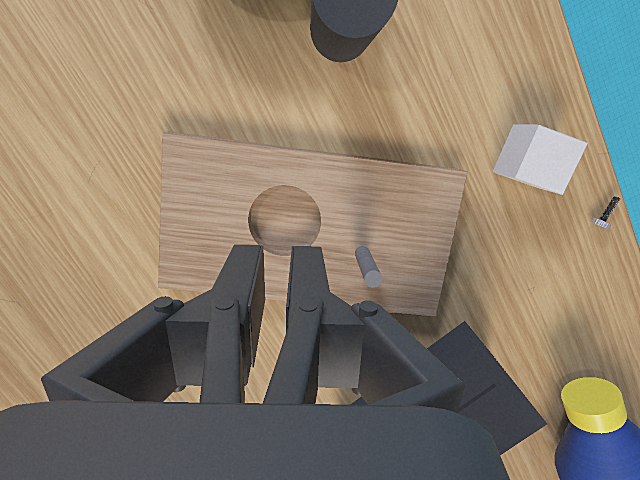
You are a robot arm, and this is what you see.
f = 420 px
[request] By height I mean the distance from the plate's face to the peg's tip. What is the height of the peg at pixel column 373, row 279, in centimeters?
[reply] 4.0 cm
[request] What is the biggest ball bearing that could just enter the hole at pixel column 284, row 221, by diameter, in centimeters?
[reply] 3.9 cm
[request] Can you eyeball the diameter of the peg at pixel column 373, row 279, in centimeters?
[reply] 0.8 cm
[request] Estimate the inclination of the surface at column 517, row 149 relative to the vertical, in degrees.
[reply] 0 degrees
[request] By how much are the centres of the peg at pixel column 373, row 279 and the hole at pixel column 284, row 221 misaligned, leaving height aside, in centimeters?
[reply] 4.6 cm
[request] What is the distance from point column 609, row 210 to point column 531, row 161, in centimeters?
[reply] 7.0 cm
